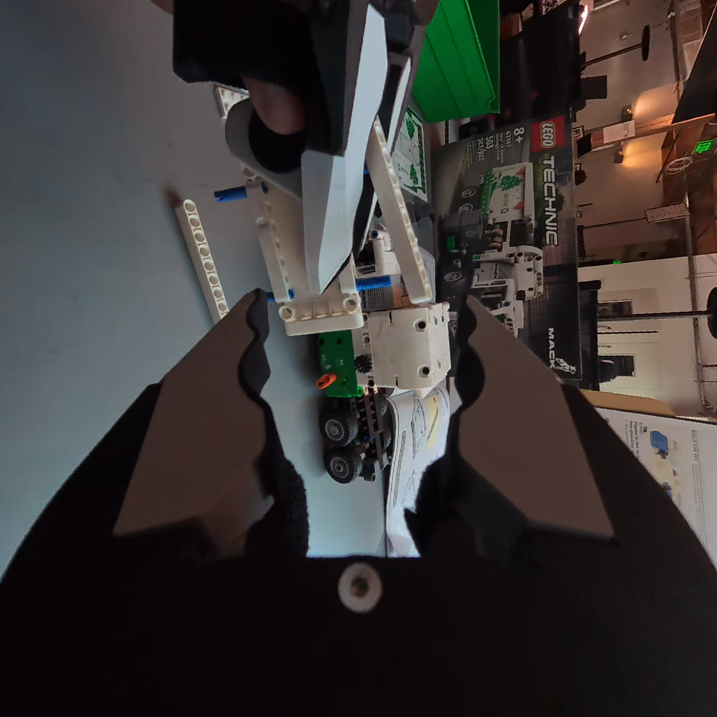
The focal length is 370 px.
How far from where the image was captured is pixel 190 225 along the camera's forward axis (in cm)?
19.6

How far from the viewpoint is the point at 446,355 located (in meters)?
0.284

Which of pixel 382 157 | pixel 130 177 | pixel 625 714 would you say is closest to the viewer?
pixel 625 714

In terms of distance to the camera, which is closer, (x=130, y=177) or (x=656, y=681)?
(x=656, y=681)

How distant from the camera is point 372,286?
0.544 ft

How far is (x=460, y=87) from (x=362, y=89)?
457mm

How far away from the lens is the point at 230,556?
73 millimetres

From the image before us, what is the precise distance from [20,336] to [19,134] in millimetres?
79

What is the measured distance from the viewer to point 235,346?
10.3 cm

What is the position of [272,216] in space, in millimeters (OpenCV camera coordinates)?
(-38, -64, 160)

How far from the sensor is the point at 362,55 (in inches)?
4.11

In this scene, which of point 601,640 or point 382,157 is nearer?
point 601,640

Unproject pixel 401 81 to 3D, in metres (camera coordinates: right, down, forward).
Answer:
(0.019, -0.116, 0.145)

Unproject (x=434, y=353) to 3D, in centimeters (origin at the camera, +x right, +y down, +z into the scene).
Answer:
(5.5, -0.6, 26.1)

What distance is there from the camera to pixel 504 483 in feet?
0.223

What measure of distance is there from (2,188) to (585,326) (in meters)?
1.474

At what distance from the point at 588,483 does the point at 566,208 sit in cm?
50.8

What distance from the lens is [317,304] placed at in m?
0.176

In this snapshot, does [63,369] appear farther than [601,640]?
Yes

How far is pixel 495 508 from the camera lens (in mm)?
67

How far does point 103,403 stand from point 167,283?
0.066 m

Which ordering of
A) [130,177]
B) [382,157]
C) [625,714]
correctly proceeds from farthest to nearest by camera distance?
1. [130,177]
2. [382,157]
3. [625,714]

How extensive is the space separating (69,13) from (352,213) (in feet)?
0.503
